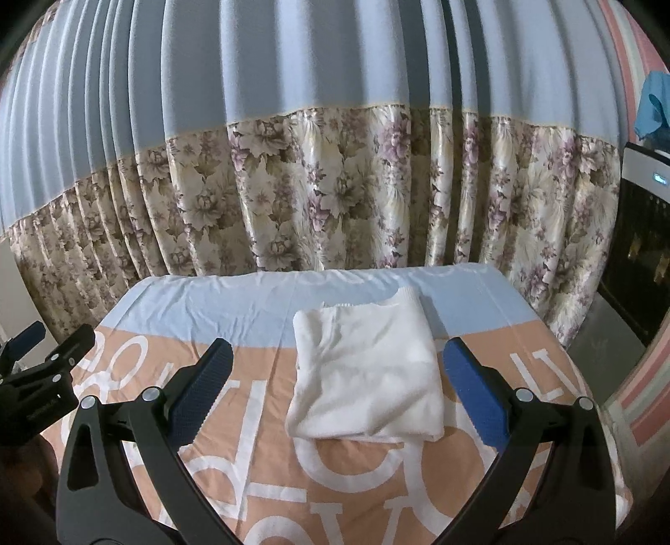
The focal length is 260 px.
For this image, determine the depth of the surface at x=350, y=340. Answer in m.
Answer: approx. 0.363 m
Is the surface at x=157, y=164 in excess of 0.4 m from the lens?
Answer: yes
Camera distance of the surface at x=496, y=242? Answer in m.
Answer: approx. 0.672 m
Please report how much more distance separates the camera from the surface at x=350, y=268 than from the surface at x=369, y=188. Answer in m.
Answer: approx. 0.126 m
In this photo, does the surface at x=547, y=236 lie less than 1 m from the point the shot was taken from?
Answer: yes
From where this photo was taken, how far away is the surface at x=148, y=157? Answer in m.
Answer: approx. 0.641 m
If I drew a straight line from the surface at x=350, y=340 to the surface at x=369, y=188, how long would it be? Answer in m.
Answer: approx. 0.515 m
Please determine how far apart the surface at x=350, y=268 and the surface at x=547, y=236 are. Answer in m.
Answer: approx. 0.653 m
